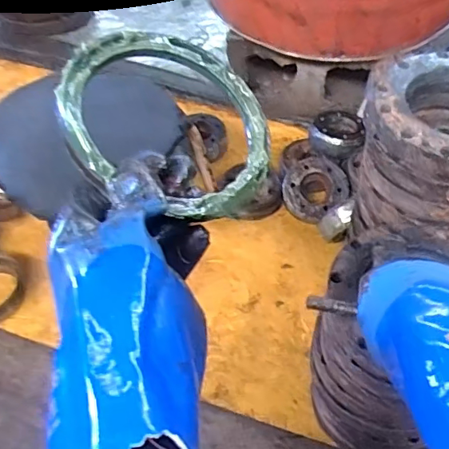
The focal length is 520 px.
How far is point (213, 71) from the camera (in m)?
0.38
